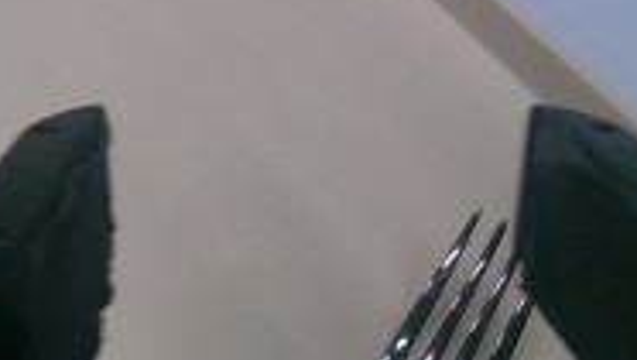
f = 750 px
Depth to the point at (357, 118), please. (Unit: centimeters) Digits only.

20.0

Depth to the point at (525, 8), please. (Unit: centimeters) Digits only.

21.5

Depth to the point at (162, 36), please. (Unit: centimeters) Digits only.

21.2

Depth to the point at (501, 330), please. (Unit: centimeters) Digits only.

17.7

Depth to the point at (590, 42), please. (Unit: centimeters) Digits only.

21.0

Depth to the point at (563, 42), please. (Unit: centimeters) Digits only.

21.0

